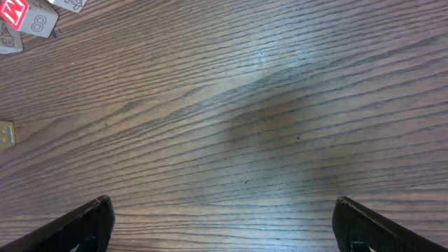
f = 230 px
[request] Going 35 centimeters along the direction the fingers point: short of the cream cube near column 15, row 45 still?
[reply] no
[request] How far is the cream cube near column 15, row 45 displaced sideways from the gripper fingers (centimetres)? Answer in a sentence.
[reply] My estimate is 23.7 centimeters to the left.
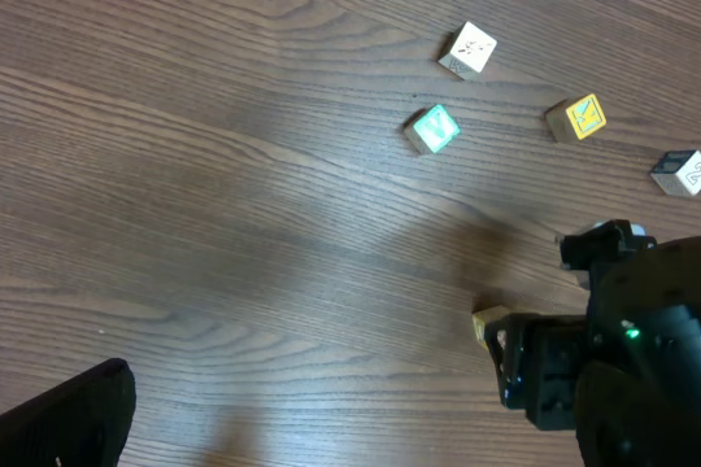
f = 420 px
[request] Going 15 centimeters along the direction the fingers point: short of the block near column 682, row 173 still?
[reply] yes
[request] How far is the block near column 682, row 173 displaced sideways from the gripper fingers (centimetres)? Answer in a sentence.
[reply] My estimate is 30.3 centimeters to the right.
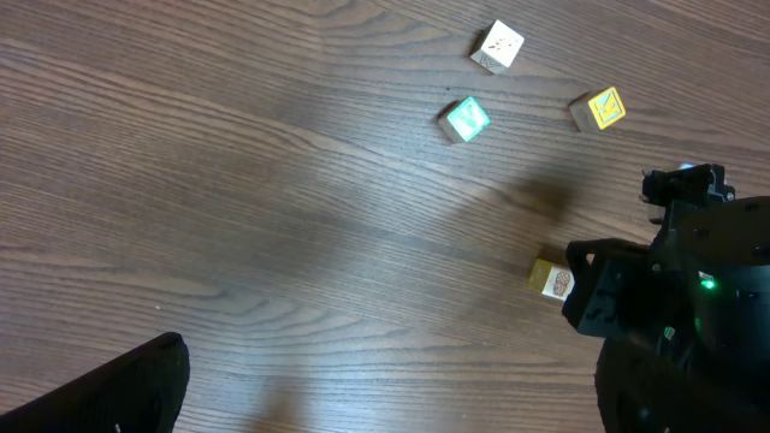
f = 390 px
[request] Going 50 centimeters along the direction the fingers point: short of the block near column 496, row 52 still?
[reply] no
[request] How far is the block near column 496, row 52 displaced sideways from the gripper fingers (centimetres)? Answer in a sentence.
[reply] My estimate is 9.5 centimeters to the right.
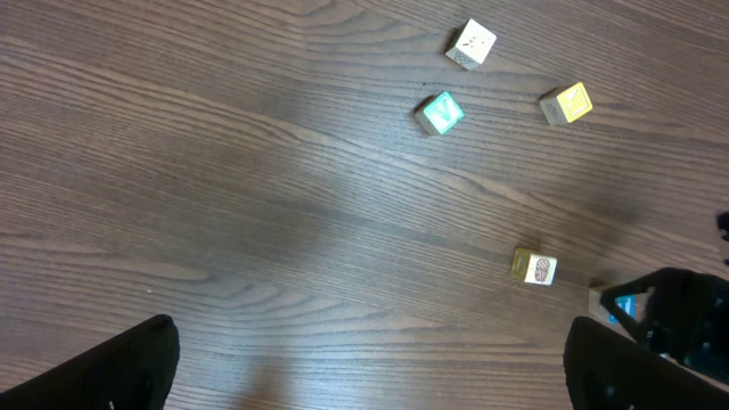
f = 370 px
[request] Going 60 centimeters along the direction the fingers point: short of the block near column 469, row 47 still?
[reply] no
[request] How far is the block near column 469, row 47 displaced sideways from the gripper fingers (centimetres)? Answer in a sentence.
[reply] My estimate is 9.5 centimeters to the right.
